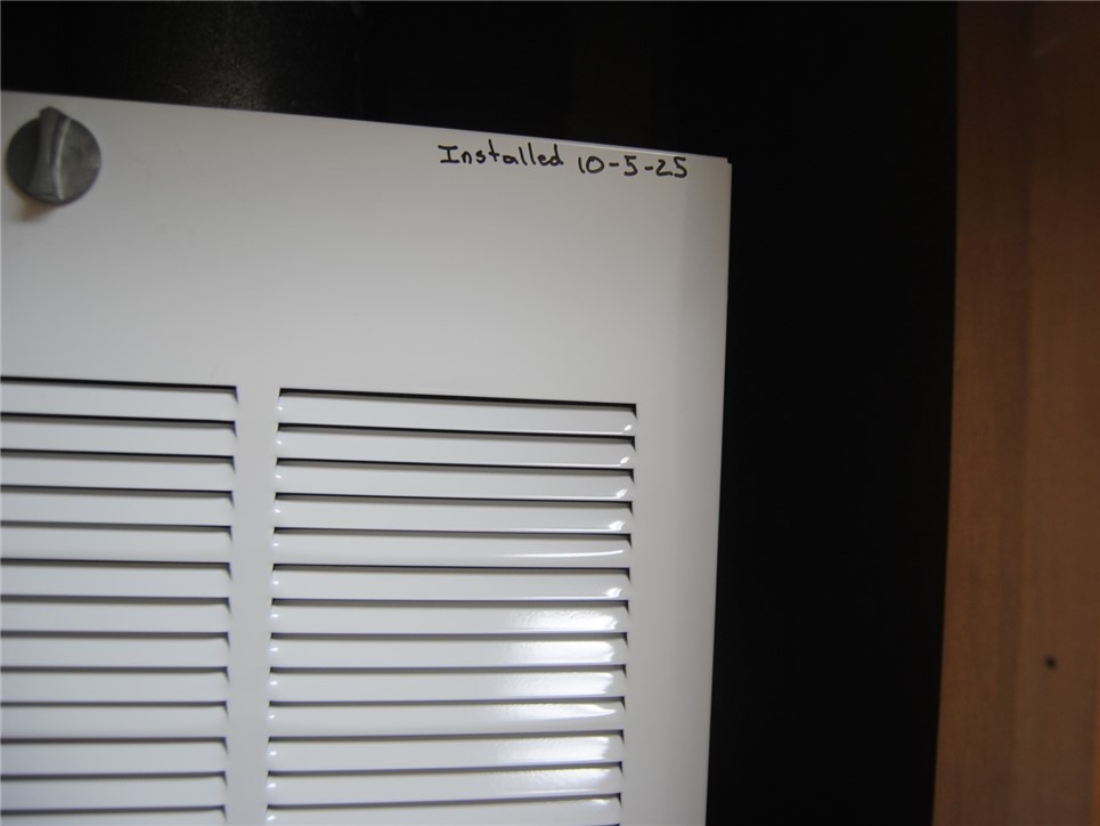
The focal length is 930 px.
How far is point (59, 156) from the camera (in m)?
0.294
